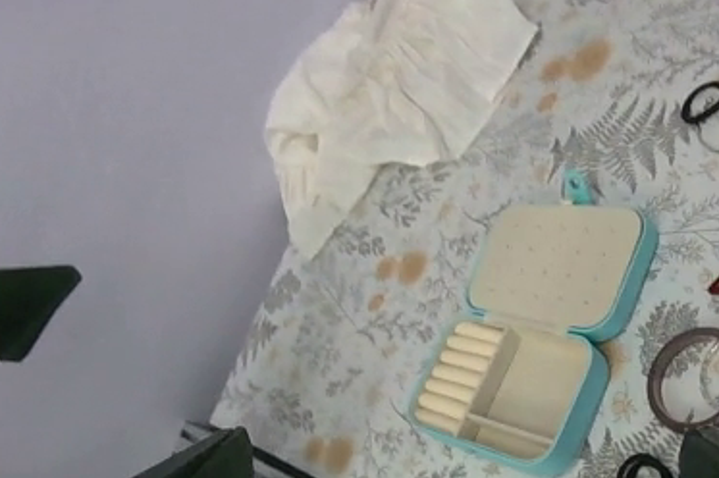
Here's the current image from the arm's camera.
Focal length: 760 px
Along the image's vertical axis, the case @ 513,382 is displaced from the lid in this direction: down.
To sit at the horizontal centre of the frame, the case @ 513,382 should move left.
